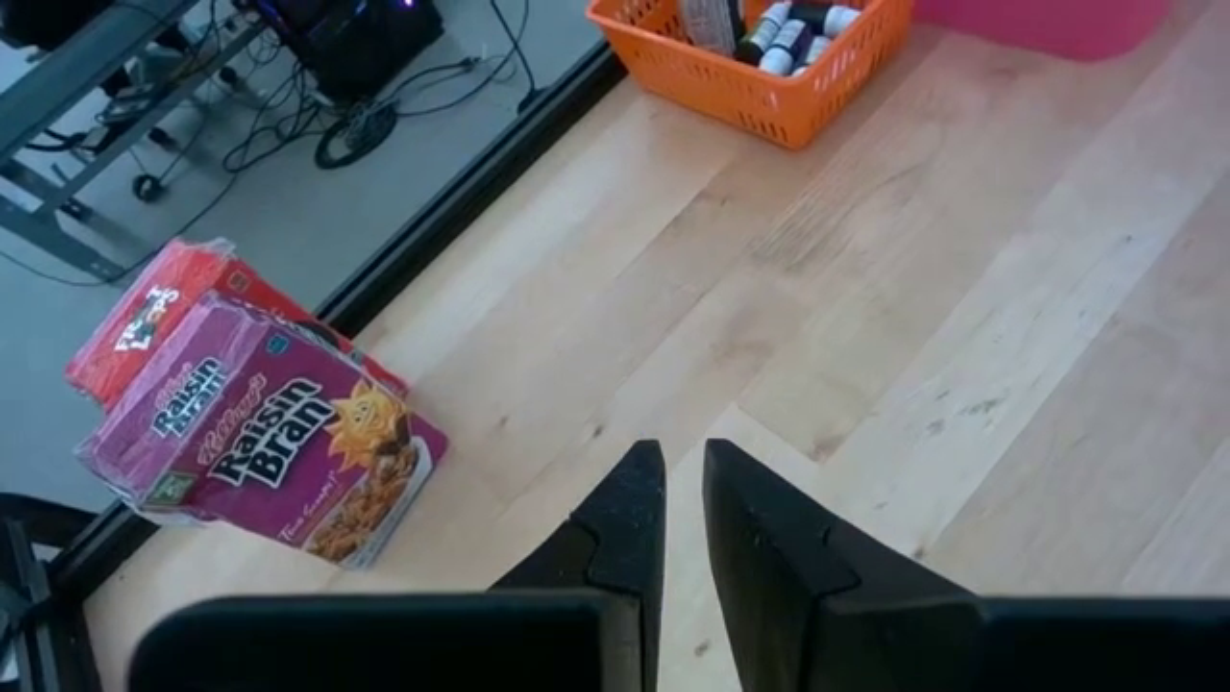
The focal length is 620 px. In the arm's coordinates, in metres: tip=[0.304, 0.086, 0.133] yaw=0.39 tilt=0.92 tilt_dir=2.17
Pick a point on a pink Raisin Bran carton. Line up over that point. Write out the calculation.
Pink Raisin Bran carton: at (271, 441)
Spot straight below the gripper: (757, 600)
Gap right in the image ≈ -0.167 m
Gap up in the image ≈ 0.052 m
Image right, in the arm's axes = (cos(yaw), sin(yaw)) = (cos(0.39), sin(0.39)) = (0.925, 0.380)
Image up, in the arm's axes = (-sin(yaw), cos(yaw)) = (-0.380, 0.925)
Move = gap right × image right + gap up × image up = -0.167 × (0.925, 0.380) + 0.052 × (-0.380, 0.925) = (-0.174, -0.015) m
Target = tip + move = (0.304, 0.086) + (-0.174, -0.015) = (0.130, 0.071) m
Distance to move = √((-0.174)² + (-0.015)²) = 0.175 m
Already lined up (within 0.02 m)? 0.175 ≥ 0.02, so no
